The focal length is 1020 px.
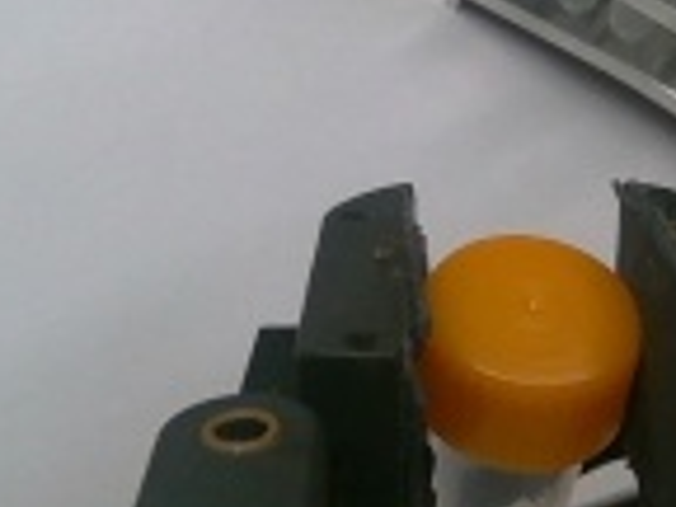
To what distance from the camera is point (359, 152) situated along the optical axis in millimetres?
308

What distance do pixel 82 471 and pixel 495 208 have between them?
0.451ft

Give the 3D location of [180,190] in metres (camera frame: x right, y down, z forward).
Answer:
(-0.043, -0.018, 0.290)

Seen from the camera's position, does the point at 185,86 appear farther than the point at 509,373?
Yes

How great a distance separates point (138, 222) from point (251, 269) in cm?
3.4

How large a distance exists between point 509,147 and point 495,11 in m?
0.063

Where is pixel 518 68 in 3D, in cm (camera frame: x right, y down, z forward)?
(6.2, -6.4, 34.7)

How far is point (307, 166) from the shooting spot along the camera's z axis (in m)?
0.301

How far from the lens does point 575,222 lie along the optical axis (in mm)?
294

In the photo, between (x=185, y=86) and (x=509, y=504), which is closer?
(x=509, y=504)

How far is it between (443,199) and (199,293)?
0.078 m

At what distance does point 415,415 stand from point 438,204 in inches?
8.54

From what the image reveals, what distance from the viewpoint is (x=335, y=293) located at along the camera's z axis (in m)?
0.087

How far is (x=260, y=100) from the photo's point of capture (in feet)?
1.054

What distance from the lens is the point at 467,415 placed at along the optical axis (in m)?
0.090

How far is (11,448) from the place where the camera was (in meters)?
0.228

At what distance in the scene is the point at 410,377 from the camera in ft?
0.264

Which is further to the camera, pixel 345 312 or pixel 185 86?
pixel 185 86

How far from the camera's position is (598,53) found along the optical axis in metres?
0.328

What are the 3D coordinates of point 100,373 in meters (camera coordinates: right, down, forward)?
(-0.055, 0.028, 0.244)

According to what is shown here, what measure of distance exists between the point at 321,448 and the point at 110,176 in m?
0.232
